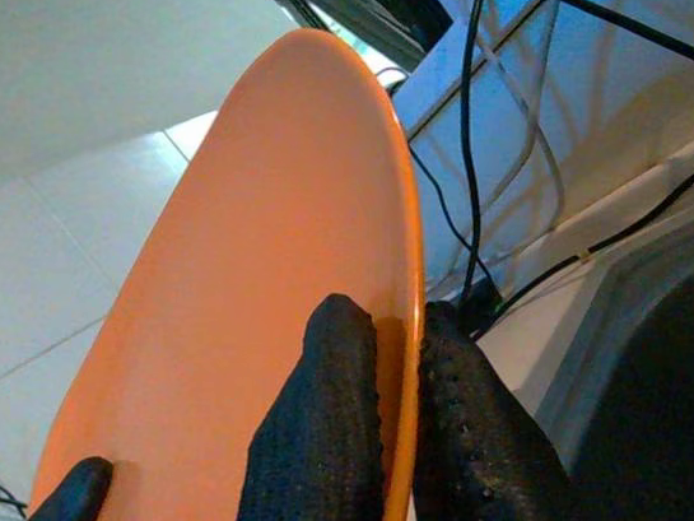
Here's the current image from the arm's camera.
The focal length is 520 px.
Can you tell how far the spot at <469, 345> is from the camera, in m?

About 0.078 metres.

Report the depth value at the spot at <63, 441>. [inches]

About 9.9 inches.

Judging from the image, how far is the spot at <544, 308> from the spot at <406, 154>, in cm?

About 38.2 centimetres.

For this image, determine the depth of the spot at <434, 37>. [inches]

About 20.7 inches.

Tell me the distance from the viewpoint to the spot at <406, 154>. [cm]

About 9.7 centimetres.

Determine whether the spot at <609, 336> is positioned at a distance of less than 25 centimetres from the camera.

Nope.

